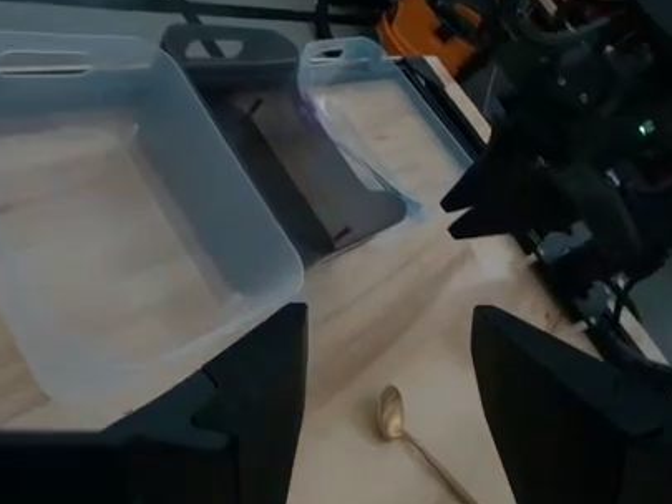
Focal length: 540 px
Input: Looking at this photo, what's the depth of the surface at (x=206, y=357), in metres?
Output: 0.349
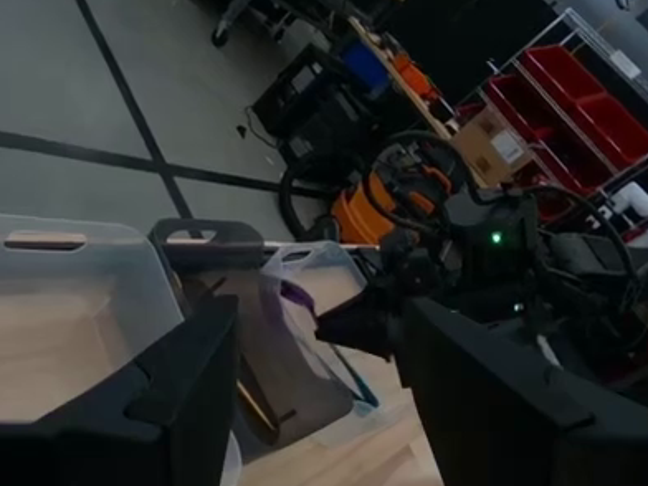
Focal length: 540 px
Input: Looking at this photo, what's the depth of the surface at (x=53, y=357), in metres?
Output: 0.361
